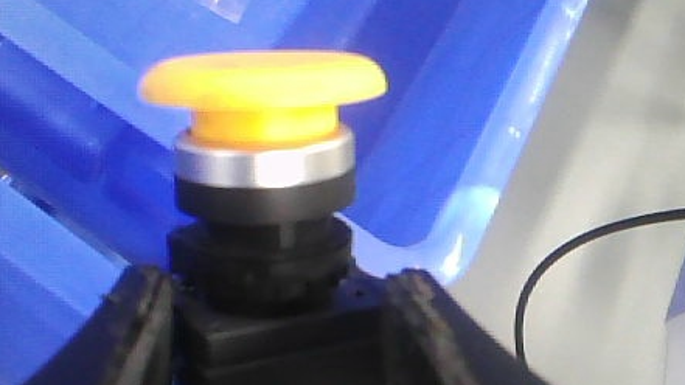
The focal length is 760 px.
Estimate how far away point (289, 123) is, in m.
0.11
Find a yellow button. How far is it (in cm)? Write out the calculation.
Pixel: (274, 97)
Endpoints: (143, 98), (370, 98)
Size in pixels = 370 - 143 = 227 px
Physical size ≈ 3.4 cm
Distance = focal length × physical size / size in pixels = 760 × 3.4 / 227 = 11.4 cm
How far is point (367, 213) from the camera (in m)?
0.33
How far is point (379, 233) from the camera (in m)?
0.28
